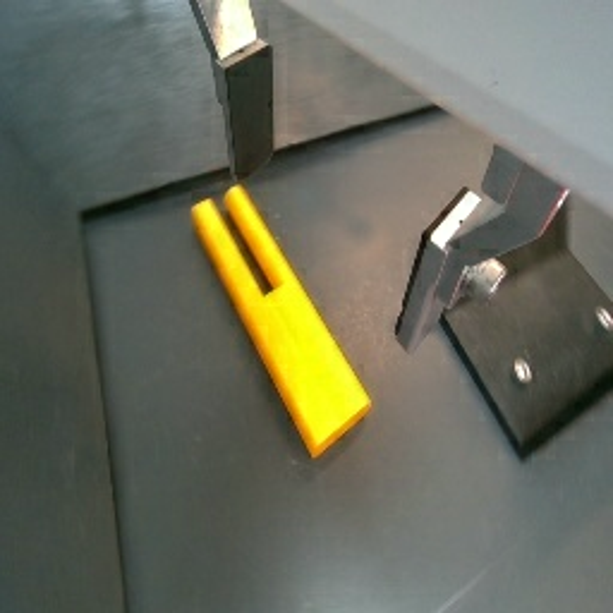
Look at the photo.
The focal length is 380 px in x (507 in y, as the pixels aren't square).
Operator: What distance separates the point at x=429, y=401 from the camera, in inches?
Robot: 8.8
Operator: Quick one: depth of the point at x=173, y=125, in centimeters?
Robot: 27.0
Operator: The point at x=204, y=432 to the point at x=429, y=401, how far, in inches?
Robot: 5.1
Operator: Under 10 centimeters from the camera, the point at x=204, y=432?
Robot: no
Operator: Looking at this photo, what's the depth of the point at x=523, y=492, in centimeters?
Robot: 20.3
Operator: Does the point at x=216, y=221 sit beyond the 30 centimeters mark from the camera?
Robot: no
